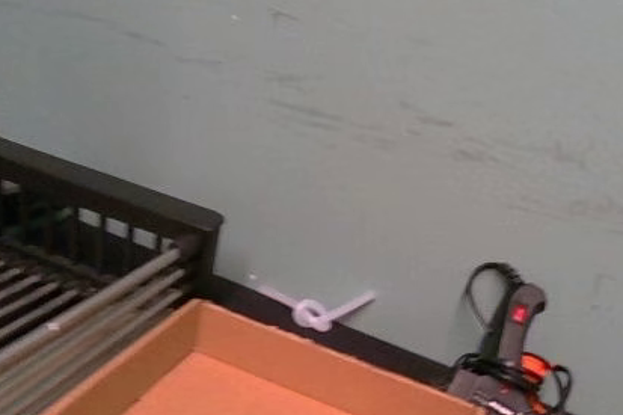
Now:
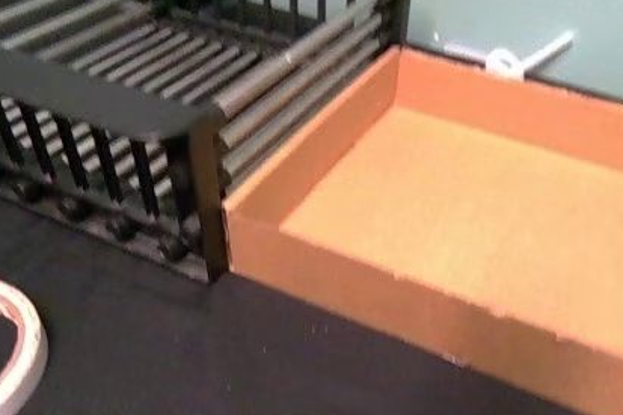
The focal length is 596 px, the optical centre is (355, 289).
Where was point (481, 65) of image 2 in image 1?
[290, 312]
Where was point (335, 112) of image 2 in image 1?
[112, 373]
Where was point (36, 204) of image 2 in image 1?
out of view
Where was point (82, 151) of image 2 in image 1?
out of view
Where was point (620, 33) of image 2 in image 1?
[414, 299]
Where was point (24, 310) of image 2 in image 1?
out of view
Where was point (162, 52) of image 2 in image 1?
out of view
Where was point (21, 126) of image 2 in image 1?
out of view
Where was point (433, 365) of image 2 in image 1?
out of view
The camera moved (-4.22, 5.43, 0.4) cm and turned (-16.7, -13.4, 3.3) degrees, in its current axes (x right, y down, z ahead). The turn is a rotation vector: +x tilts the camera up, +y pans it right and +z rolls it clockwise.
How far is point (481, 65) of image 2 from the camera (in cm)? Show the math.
Same point in image 1: (290, 312)
Lens distortion: small
Corrected for the turn = (290, 312) rotated by (16.7, 13.4, -3.3) degrees = (427, 134)
Parallax in y = 134 - 65 = 69 px
Pixels from centre = 134 - 289 = -155 px
Depth = (focal length · move down - pixels from centre · move ahead) / parallax = (596 · 5.43 - (-155) · 0.4) / 69 = (3236.28 - (-62)) / 69 = 3298.28 / 69 = 47.8 cm
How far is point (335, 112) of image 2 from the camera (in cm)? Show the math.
Same point in image 1: (112, 373)
Lens distortion: small
Corrected for the turn = (112, 373) rotated by (16.7, 13.4, -3.3) degrees = (264, 207)
Parallax in y = 207 - 112 = 95 px
Pixels from centre = 207 - 289 = -82 px
Depth = (focal length · move down - pixels from centre · move ahead) / parallax = (596 · 5.43 - (-82) · 0.4) / 95 = (3236.28 - (-32.8)) / 95 = 3269.08 / 95 = 34.4 cm
